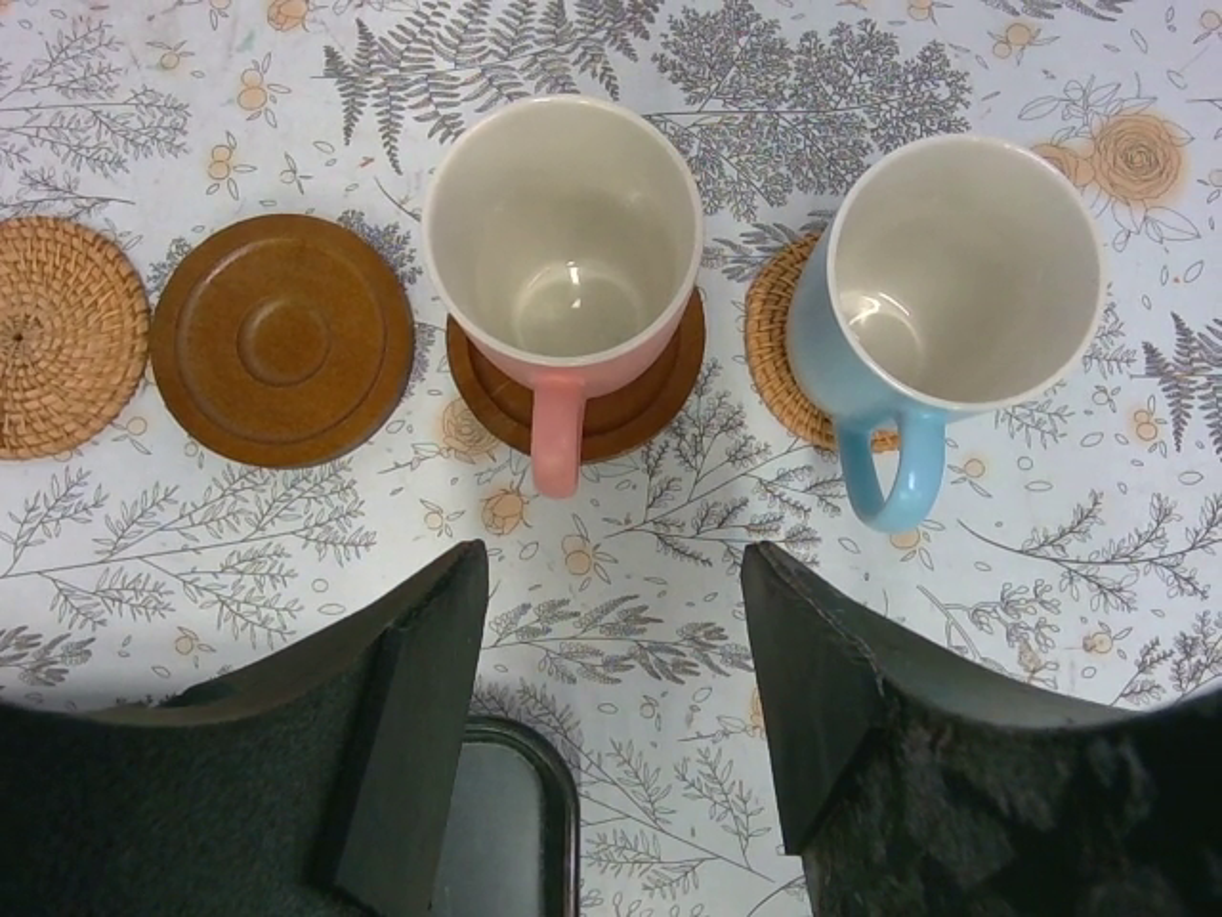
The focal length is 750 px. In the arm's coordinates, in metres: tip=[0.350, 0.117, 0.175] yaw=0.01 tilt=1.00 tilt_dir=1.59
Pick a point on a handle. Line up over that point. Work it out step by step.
Handle: at (558, 419)
Where the gripper would land: (622, 561)
Offset right in the picture ≈ -0.018 m
Offset up in the picture ≈ 0.041 m
Picture right, in the arm's axes = (cos(yaw), sin(yaw)) = (cos(0.01), sin(0.01)) = (1.000, 0.010)
Picture up, in the arm's axes = (-sin(yaw), cos(yaw)) = (-0.010, 1.000)
Move = offset right × picture right + offset up × picture up = -0.018 × (1.000, 0.010) + 0.041 × (-0.010, 1.000) = (-0.018, 0.041) m
New position = tip + move = (0.350, 0.117) + (-0.018, 0.041) = (0.332, 0.158) m
Distance to move = √((-0.018)² + 0.041²) = 0.045 m
Lined up already (within 0.02 m)? 0.045 ≥ 0.02, so no
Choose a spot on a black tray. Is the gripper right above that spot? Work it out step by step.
Black tray: at (510, 830)
Where the gripper would land: (622, 561)
Offset right in the picture ≈ -0.045 m
Offset up in the picture ≈ -0.110 m
Picture right, in the arm's axes = (cos(yaw), sin(yaw)) = (cos(0.01), sin(0.01)) = (1.000, 0.010)
Picture up, in the arm's axes = (-sin(yaw), cos(yaw)) = (-0.010, 1.000)
Move = offset right × picture right + offset up × picture up = -0.045 × (1.000, 0.010) + (-0.110) × (-0.010, 1.000) = (-0.044, -0.110) m
New position = tip + move = (0.350, 0.117) + (-0.044, -0.110) = (0.306, 0.007) m
Distance to move = √((-0.044)² + (-0.110)²) = 0.118 m
Lined up (within 0.02 m)? 0.118 ≥ 0.02, so no
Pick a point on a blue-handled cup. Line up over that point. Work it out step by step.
Blue-handled cup: at (948, 297)
Where the gripper would land: (622, 561)
Offset right in the picture ≈ 0.127 m
Offset up in the picture ≈ 0.101 m
Picture right, in the arm's axes = (cos(yaw), sin(yaw)) = (cos(0.01), sin(0.01)) = (1.000, 0.010)
Picture up, in the arm's axes = (-sin(yaw), cos(yaw)) = (-0.010, 1.000)
Move = offset right × picture right + offset up × picture up = 0.127 × (1.000, 0.010) + 0.101 × (-0.010, 1.000) = (0.126, 0.102) m
New position = tip + move = (0.350, 0.117) + (0.126, 0.102) = (0.476, 0.219) m
Distance to move = √(0.126² + 0.102²) = 0.162 m
Lined up already (within 0.02 m)? 0.162 ≥ 0.02, so no
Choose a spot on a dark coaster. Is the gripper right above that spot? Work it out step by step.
Dark coaster: at (281, 319)
Where the gripper would land: (622, 561)
Offset right in the picture ≈ -0.146 m
Offset up in the picture ≈ 0.101 m
Picture right, in the arm's axes = (cos(yaw), sin(yaw)) = (cos(0.01), sin(0.01)) = (1.000, 0.010)
Picture up, in the arm's axes = (-sin(yaw), cos(yaw)) = (-0.010, 1.000)
Move = offset right × picture right + offset up × picture up = -0.146 × (1.000, 0.010) + 0.101 × (-0.010, 1.000) = (-0.147, 0.100) m
New position = tip + move = (0.350, 0.117) + (-0.147, 0.100) = (0.203, 0.217) m
Distance to move = √((-0.147)² + 0.100²) = 0.178 m
Lined up (within 0.02 m)? 0.178 ≥ 0.02, so no
